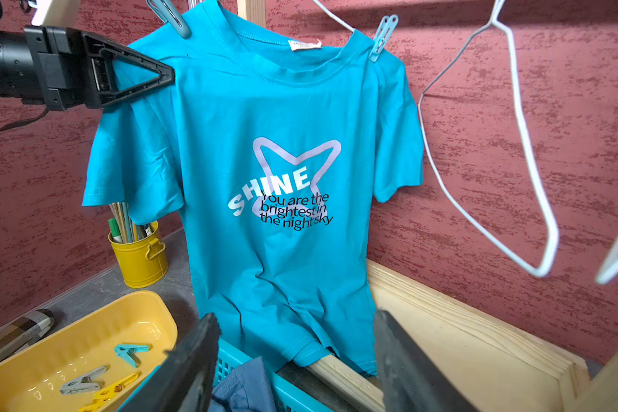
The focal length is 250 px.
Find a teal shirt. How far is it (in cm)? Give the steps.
Location: (278, 134)
Endpoints: (93, 146), (369, 213)
Size in pixels = √((369 − 93)² + (213 − 146)²) = 284 px
True size ≈ 40.6 cm
Distance = focal length × true size ÷ size in pixels = 250 × 40.6 ÷ 284 = 35.7 cm
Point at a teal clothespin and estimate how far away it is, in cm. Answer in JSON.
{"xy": [158, 0], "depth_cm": 26.0}
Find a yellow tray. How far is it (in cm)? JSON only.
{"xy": [20, 385], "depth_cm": 36.9}
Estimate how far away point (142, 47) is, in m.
0.27
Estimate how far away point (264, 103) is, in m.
0.35
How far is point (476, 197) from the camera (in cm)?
44.1
